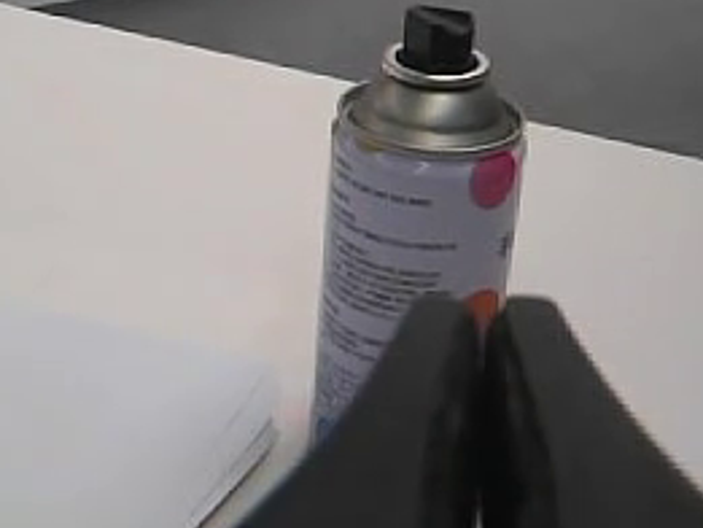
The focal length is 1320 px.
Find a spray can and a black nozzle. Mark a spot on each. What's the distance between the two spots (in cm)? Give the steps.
Spray can: at (424, 138), depth ≈ 38.5 cm
Black nozzle: at (437, 30), depth ≈ 39.5 cm
Difference in the image plane ≈ 3.2 cm
Depth difference = 39.5 - 38.5 = 1.0 cm
Distance = √(difference in the image plane² + depth difference²) = √(3.2² + 1.0²) = 3.4 cm
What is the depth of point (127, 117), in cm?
68.9
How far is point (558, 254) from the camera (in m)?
0.602
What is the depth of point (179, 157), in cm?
65.3
